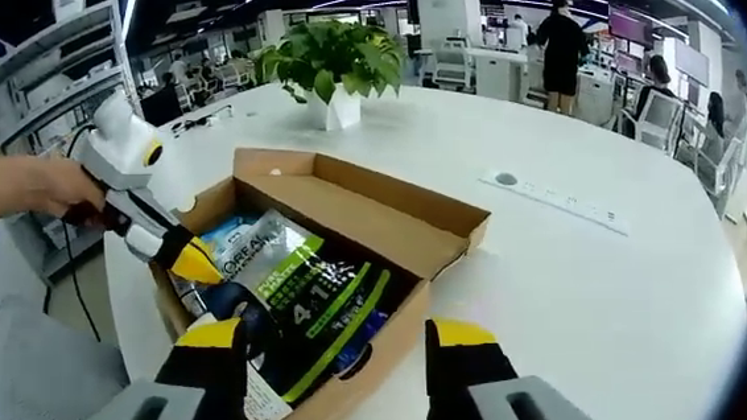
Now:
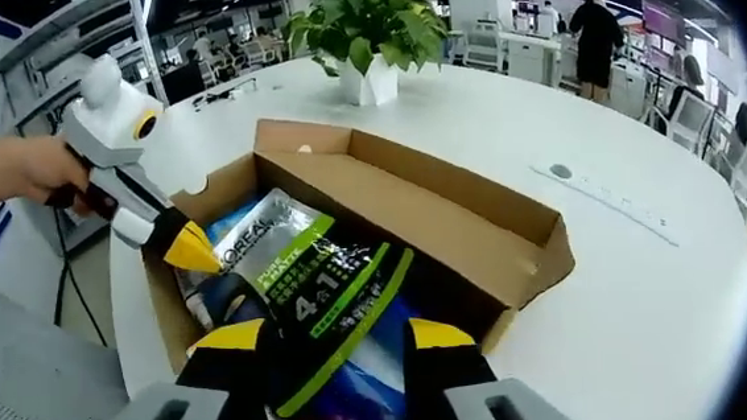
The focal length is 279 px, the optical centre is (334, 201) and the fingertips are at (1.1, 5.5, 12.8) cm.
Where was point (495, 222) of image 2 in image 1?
[434, 224]
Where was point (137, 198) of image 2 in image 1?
[147, 217]
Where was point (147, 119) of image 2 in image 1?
[154, 149]
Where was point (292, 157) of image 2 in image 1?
[265, 180]
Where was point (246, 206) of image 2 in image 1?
[228, 222]
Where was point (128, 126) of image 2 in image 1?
[139, 155]
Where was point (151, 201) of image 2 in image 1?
[159, 219]
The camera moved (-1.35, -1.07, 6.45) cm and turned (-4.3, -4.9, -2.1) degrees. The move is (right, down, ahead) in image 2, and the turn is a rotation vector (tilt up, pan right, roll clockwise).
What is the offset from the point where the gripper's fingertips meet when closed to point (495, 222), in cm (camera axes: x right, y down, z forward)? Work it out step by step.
Match in image 1: (434, 224)
Lens distortion: too large to triangulate
Depth ≈ 25.3 cm
Right of the camera ≈ 16.6 cm
Down from the camera ≈ 2.2 cm
Offset = (right, down, depth) - fingertips = (16.6, 2.2, 25.3) - (1.1, 5.5, 12.8) = (15.5, -3.3, 12.5) cm
Would closing now pinch that exact spot? no
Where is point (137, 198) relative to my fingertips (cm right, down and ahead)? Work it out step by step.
Match in image 1: (147, 217)
Lens distortion: too large to triangulate
Depth ≈ 17.6 cm
Right of the camera ≈ -15.2 cm
Down from the camera ≈ -0.2 cm
Offset = (right, down, depth) - fingertips = (-15.2, -0.2, 17.6) - (1.1, 5.5, 12.8) = (-16.3, -5.7, 4.8) cm
Would closing now pinch that exact spot? no
